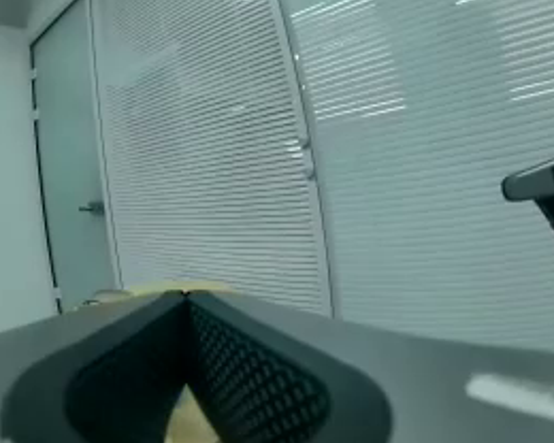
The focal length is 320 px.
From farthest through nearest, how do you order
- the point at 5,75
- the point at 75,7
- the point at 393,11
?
1. the point at 5,75
2. the point at 75,7
3. the point at 393,11

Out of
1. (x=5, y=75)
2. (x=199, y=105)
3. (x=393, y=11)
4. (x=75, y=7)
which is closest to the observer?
(x=393, y=11)

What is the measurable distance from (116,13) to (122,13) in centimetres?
6.0

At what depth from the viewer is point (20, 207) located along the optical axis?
181.5cm

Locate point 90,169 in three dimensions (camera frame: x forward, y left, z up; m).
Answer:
(1.578, 1.025, 0.251)

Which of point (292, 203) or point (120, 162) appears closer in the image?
point (292, 203)

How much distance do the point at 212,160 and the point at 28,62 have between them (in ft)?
6.226

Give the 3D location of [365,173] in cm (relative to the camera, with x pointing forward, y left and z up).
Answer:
(99.8, -26.7, 13.5)

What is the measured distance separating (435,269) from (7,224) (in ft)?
7.833

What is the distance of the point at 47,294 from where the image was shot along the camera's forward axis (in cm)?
204.7

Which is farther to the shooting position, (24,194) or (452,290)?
(24,194)

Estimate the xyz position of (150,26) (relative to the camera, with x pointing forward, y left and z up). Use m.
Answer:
(1.190, 0.542, 0.876)

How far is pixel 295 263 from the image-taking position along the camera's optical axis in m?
1.154

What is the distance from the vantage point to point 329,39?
0.923 meters

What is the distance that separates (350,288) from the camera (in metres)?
1.107

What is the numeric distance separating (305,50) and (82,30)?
1.398 meters

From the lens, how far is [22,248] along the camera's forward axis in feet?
6.095

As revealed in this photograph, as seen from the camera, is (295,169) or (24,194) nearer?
(295,169)

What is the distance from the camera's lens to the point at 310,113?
1011 millimetres

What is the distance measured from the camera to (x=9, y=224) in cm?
176.0

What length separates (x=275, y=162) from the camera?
3.606ft

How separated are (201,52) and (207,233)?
730mm

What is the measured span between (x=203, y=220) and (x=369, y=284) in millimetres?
646
